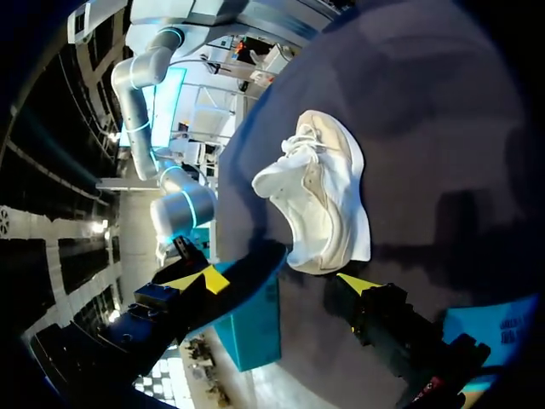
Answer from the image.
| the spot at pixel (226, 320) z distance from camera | 70.1 cm |
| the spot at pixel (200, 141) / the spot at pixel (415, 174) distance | 391.2 cm |
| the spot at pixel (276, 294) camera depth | 45.7 cm |
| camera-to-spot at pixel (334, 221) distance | 21.2 cm |
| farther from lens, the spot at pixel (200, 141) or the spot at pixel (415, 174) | The spot at pixel (200, 141) |
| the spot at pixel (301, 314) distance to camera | 37.0 cm |
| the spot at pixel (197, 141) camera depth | 335.3 cm |
